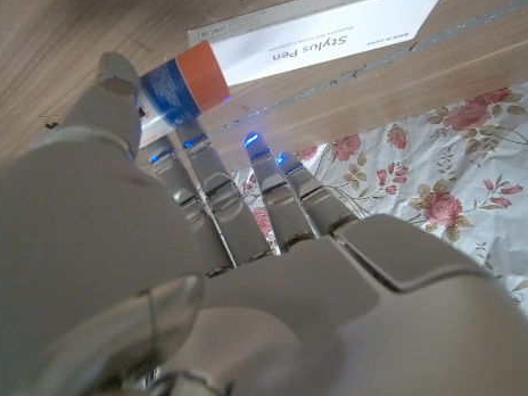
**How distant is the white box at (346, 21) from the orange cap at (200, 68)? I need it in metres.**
Approx. 0.135 metres.

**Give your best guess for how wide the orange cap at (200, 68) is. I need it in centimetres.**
Approx. 1.7 centimetres.

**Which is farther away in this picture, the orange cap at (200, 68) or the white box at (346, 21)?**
The white box.

